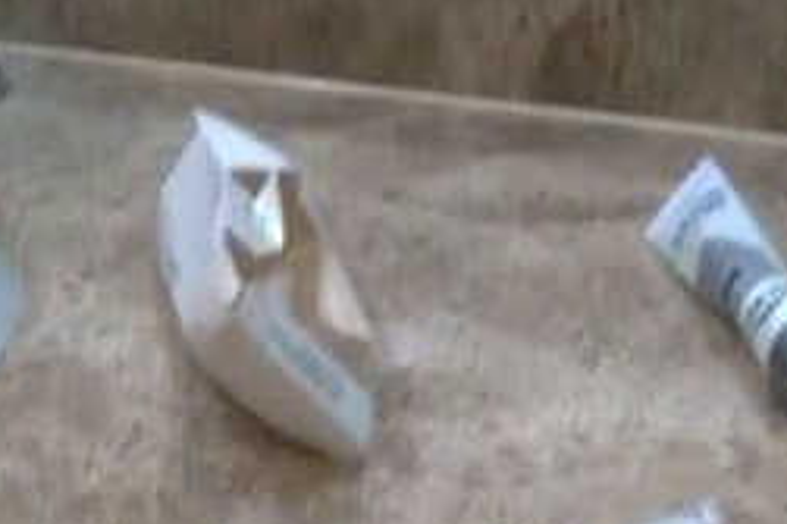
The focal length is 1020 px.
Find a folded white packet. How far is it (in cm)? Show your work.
Pixel: (258, 277)
Edge pixels: (180, 333), (337, 254)
Size in pixels = √((337 − 180)² + (333 − 254)²) = 176 px
Real size ≈ 5.1 cm
Depth = focal length × real size / size in pixels = 1020 × 5.1 / 176 = 29.6 cm
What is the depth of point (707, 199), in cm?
37.5
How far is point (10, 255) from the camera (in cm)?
42.3
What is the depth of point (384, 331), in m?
0.36
